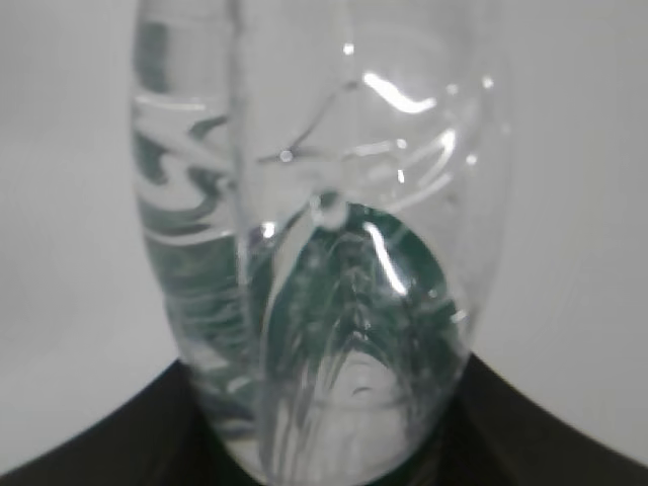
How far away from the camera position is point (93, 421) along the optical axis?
0.294 meters

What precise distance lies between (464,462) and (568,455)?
0.016m

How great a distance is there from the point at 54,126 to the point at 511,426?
0.250 metres

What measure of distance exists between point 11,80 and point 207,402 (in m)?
0.204

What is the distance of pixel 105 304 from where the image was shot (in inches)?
11.63

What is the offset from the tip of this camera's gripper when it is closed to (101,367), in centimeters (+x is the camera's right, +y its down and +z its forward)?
(-13.2, 5.9, 17.5)

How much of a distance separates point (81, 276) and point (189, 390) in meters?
0.221

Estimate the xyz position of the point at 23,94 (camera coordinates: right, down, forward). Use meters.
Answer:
(-0.137, -0.059, 0.227)

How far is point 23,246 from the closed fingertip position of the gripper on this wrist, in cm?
18.0

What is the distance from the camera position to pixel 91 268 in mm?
280

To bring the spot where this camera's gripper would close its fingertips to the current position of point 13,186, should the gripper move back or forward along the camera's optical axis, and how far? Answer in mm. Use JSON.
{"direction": "forward", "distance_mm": 104}

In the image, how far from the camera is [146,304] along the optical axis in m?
0.335

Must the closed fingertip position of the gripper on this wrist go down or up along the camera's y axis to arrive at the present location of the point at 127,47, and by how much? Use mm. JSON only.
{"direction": "up", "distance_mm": 130}

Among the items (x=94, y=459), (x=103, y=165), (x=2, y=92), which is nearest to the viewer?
(x=94, y=459)

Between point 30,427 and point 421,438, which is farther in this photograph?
point 30,427

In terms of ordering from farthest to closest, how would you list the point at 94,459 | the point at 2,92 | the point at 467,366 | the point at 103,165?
the point at 103,165 → the point at 2,92 → the point at 467,366 → the point at 94,459

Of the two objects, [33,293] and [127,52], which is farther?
[127,52]

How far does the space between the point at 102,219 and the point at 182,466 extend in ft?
0.801

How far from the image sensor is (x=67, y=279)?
263mm

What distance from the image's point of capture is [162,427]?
0.072 m

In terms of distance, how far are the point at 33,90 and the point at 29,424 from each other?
16.2 centimetres

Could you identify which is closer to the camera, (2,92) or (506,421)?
(506,421)

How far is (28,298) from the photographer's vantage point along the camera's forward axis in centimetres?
24.0

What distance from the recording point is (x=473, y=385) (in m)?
0.083

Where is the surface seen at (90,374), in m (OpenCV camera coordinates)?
(-0.135, 0.086, 0.288)

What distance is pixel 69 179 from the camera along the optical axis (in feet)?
0.847

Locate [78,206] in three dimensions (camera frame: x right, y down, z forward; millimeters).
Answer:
(-132, -10, 266)
